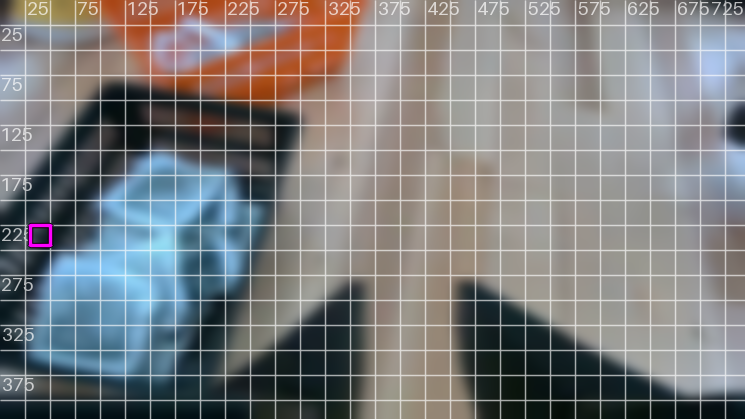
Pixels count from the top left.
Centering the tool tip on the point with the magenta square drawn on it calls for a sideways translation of 16.9 cm left.
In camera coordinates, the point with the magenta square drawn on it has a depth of 21.9 cm.
